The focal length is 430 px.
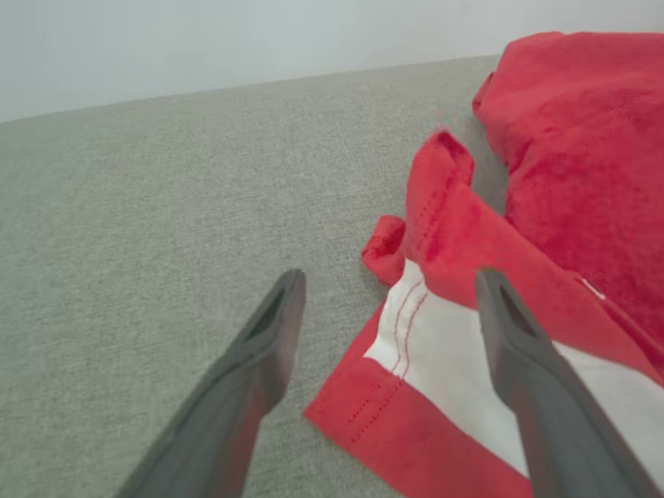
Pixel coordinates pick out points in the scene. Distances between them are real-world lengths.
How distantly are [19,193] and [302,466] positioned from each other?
243 millimetres

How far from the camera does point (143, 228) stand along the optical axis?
22.5cm

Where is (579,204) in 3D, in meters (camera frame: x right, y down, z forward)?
(0.093, -0.017, 0.149)

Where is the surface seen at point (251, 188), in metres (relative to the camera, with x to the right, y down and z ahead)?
(-0.043, -0.033, 0.240)

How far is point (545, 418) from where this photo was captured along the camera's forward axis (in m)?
0.067

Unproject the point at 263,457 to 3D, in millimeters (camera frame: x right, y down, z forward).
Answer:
(-23, 70, 140)

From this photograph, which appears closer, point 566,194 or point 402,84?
point 566,194

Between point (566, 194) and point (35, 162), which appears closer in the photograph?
point (566, 194)

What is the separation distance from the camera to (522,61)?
20.4cm

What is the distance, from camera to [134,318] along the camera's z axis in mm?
184

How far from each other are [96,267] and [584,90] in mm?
229

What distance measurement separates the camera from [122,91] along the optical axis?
1.697 feet

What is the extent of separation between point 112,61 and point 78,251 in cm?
36.5

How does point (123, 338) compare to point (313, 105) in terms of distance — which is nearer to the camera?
point (123, 338)

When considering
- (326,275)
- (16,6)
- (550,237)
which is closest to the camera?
(550,237)

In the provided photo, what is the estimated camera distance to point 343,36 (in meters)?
0.508

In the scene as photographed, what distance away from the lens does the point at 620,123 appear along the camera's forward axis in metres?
0.148

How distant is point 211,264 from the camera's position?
201mm

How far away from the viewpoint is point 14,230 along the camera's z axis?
0.240 meters

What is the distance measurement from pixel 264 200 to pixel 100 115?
19.3cm

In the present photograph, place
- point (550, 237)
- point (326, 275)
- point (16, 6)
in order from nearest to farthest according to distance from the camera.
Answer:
point (550, 237) < point (326, 275) < point (16, 6)

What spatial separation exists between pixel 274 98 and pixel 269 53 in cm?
22.0

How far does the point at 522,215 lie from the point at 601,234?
0.097 feet
